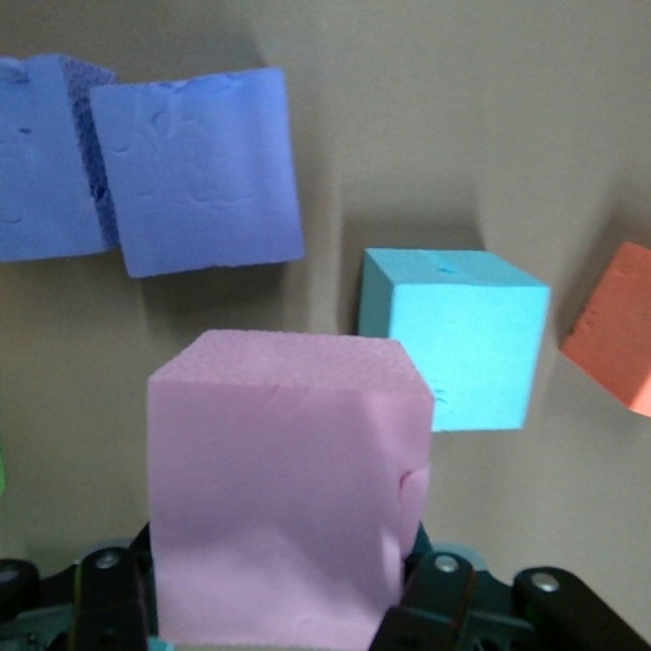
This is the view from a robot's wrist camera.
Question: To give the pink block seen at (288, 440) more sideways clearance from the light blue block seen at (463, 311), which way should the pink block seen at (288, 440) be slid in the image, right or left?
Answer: left

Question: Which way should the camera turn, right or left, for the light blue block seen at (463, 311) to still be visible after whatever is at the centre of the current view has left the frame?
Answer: right

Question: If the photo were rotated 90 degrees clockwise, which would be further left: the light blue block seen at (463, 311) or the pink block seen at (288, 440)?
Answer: the pink block

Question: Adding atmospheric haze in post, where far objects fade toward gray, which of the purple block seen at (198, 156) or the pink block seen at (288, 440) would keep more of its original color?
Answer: the pink block

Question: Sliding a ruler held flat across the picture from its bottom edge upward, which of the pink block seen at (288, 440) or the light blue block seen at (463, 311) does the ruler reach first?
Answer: the pink block

